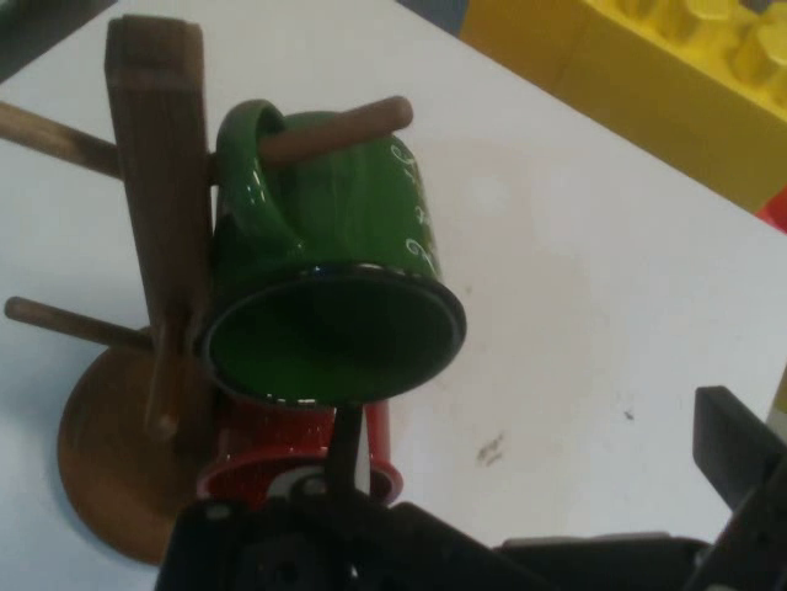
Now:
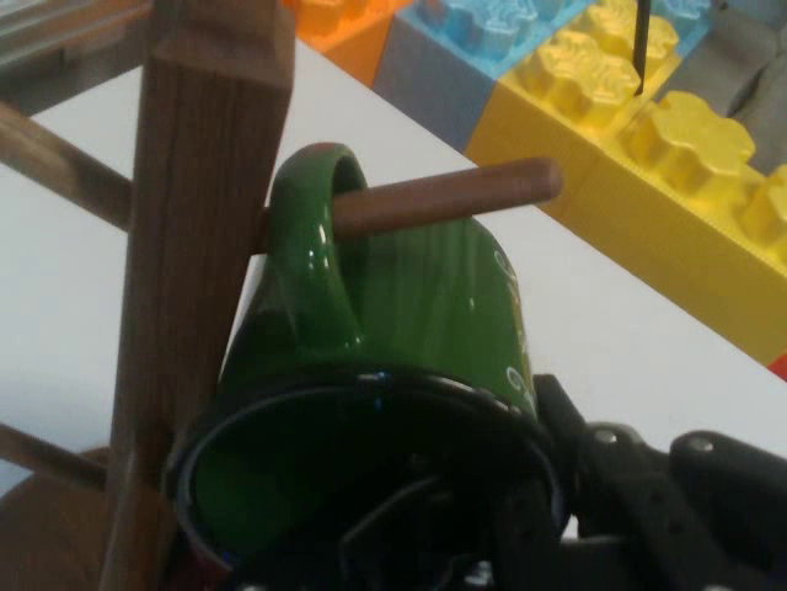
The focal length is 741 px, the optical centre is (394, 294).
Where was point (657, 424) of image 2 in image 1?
[629, 264]
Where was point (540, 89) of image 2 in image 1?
out of view
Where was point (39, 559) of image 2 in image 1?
[125, 409]
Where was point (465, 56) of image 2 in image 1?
out of view
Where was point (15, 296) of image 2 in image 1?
[69, 207]
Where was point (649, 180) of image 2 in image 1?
[641, 32]
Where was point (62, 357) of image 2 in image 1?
[116, 255]
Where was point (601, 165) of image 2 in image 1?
[594, 22]
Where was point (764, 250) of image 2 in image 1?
[755, 91]
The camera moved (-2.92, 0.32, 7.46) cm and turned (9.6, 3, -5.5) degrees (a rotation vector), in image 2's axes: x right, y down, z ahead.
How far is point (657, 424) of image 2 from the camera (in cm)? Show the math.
Same point in image 1: (629, 264)
Lens distortion: small
Corrected for the turn = (629, 264) rotated by (-9.6, -3, 5.5) degrees = (585, 409)
Shift in x = 585 - 657 = -72 px
Pixels from centre = 585 - 394 = 191 px
Depth = (focal length · move right - pixels from centre · move ahead) / shift = (741 · (-2.92) - 191 · 7.46) / (-72) = (-2163.72 - 1424.86) / (-72) = -3588.58 / (-72) = 49.8 cm
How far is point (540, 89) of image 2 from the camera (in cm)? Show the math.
Same point in image 1: out of view, so can't triangulate
Depth by eye ≈ 87.0 cm
